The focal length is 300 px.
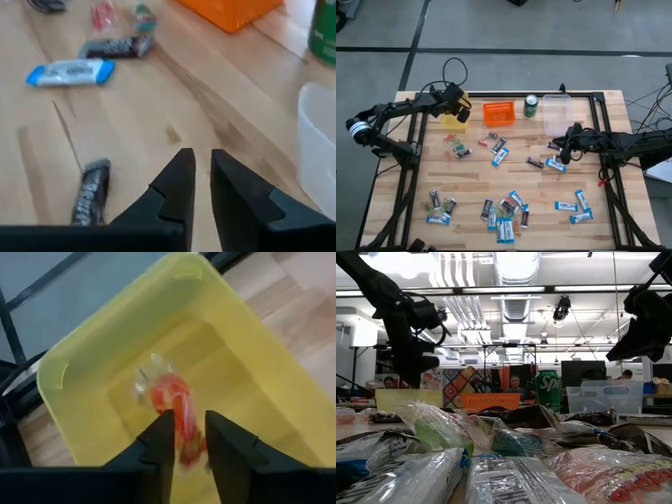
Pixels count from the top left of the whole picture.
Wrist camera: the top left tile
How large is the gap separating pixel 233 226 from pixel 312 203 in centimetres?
15.4

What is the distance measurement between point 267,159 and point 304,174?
2.8cm

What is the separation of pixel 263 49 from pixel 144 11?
0.156 metres

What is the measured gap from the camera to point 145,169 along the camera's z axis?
0.247 m

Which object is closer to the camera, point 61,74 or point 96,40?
point 61,74

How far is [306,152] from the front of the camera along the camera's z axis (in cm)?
20.4

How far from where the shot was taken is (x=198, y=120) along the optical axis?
265 mm

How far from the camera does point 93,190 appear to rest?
227mm

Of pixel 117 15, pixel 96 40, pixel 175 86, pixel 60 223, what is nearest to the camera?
pixel 60 223

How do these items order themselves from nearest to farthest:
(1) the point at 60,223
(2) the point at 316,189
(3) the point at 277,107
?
(2) the point at 316,189 < (1) the point at 60,223 < (3) the point at 277,107

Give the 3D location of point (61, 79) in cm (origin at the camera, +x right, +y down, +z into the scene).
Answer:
(-11.2, -4.9, 31.8)

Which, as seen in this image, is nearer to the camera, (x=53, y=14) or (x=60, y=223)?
(x=60, y=223)

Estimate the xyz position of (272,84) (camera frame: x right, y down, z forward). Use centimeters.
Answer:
(9.7, -3.9, 27.1)

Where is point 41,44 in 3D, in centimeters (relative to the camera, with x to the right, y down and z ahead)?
(-16.1, -10.4, 38.2)

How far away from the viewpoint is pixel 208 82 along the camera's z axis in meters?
0.289

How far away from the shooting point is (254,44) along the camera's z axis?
1.004 feet

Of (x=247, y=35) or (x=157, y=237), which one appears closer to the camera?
(x=157, y=237)

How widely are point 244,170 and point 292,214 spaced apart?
0.025 meters

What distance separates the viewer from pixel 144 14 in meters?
0.357

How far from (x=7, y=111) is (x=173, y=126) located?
182 mm

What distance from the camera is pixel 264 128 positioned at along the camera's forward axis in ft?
0.807

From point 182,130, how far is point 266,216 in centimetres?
20.1

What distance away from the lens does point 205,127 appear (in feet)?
0.850
